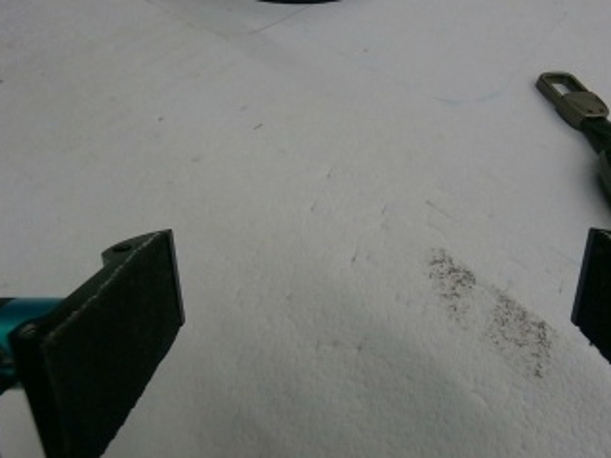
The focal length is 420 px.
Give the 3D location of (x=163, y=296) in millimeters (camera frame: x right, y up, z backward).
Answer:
(-30, -14, -89)

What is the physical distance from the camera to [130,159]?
17.6 centimetres

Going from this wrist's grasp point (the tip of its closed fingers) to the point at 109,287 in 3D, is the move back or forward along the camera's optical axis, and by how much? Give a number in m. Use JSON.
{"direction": "back", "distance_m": 0.041}

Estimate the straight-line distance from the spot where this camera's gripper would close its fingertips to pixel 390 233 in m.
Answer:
0.050

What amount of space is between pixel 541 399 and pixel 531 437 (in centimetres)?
1.3

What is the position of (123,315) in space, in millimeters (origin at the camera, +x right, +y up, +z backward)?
(-32, -15, -74)

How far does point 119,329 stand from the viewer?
7.3 cm

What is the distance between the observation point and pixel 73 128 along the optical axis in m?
0.186

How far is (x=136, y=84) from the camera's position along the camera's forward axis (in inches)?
8.07

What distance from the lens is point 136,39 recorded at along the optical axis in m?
0.228

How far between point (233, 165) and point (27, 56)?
0.424 ft

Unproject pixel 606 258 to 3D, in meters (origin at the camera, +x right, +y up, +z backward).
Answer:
(0.061, -0.006, -0.080)

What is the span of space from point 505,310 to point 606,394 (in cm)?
3.8

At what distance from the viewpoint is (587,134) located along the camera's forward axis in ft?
0.637

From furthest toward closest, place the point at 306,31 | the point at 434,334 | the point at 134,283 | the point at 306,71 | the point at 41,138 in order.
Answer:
1. the point at 306,31
2. the point at 306,71
3. the point at 41,138
4. the point at 434,334
5. the point at 134,283

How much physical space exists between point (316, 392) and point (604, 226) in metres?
0.137

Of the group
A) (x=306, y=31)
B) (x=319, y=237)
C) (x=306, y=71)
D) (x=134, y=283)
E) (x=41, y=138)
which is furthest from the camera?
(x=306, y=31)

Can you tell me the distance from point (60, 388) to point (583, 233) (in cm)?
18.0

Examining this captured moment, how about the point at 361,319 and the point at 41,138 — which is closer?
the point at 361,319

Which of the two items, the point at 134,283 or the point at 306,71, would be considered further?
the point at 306,71

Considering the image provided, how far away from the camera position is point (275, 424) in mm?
118

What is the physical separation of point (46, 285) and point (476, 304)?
14.5cm

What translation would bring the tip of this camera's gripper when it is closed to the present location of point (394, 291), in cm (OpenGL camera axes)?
(1.5, -1.5, -3.2)

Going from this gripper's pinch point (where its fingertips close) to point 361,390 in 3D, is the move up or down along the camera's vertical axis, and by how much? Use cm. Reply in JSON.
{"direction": "down", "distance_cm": 4.2}

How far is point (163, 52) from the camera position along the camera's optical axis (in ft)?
0.726

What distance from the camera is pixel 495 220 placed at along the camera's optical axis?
164 mm

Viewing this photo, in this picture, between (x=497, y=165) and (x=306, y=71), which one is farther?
(x=306, y=71)
